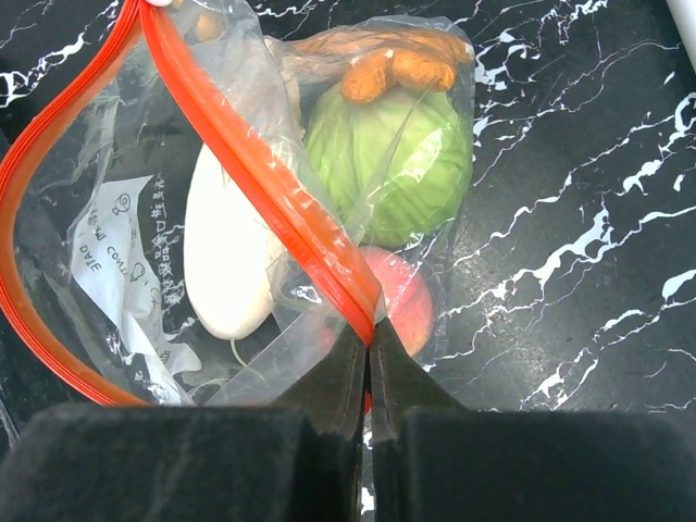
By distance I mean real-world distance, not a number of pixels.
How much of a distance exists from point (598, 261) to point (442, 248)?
0.328 feet

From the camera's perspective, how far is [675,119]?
29.1 centimetres

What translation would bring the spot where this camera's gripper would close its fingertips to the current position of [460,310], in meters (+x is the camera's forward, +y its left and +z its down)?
(0.153, -0.066, 0.011)

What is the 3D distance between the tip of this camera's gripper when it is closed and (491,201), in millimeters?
189

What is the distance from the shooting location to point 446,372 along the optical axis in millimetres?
300

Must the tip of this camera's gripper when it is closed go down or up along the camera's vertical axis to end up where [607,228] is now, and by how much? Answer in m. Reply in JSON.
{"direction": "up", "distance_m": 0.041}

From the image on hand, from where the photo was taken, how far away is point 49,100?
36.3 cm

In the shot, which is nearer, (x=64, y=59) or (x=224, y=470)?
(x=224, y=470)

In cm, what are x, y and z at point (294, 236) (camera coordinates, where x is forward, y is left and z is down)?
(11.5, 1.3, -0.6)

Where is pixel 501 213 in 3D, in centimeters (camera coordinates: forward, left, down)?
(30.3, -10.1, -3.1)

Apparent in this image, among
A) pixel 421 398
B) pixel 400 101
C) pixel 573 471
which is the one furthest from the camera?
pixel 400 101

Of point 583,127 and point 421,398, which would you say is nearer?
point 421,398

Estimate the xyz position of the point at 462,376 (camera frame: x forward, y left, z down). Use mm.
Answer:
(299, -74, 74)

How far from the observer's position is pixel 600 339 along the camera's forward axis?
0.941ft

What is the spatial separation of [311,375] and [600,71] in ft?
1.006

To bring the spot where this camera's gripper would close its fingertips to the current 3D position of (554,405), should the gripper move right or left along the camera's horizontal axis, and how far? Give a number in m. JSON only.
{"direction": "right", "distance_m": 0.123}

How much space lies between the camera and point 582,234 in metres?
0.294

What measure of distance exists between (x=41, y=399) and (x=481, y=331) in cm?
31.2

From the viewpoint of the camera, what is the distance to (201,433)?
34mm

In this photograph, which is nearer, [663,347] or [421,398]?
[421,398]

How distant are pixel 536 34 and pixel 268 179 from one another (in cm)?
27.7

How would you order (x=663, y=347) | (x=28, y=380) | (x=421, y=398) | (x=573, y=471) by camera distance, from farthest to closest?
(x=28, y=380)
(x=663, y=347)
(x=421, y=398)
(x=573, y=471)

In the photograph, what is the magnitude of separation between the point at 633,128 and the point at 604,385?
0.544 feet

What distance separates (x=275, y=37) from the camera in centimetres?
33.9

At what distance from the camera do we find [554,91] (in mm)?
304

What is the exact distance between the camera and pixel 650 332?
0.927 ft

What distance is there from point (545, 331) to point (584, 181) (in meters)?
0.100
